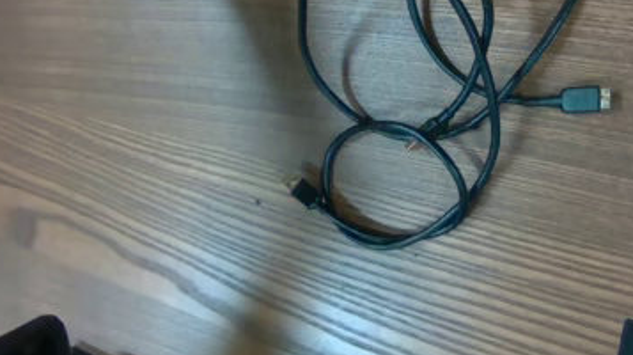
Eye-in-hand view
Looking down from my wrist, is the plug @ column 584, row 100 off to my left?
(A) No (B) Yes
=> (A) No
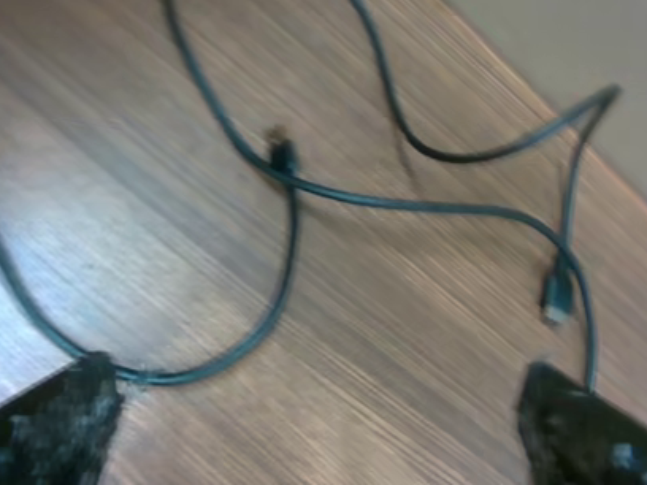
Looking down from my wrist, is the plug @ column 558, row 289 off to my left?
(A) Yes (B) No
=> (B) No
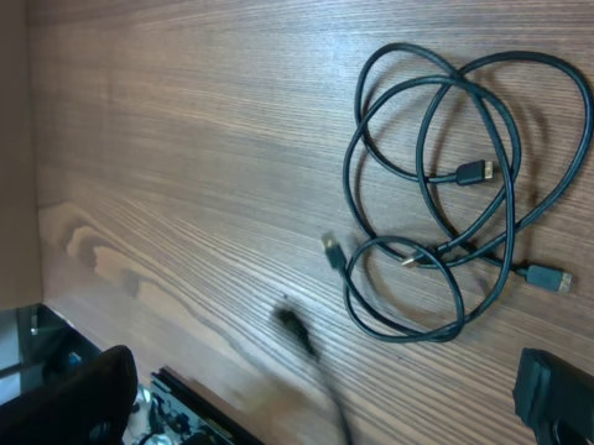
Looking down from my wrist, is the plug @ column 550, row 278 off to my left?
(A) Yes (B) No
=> (B) No
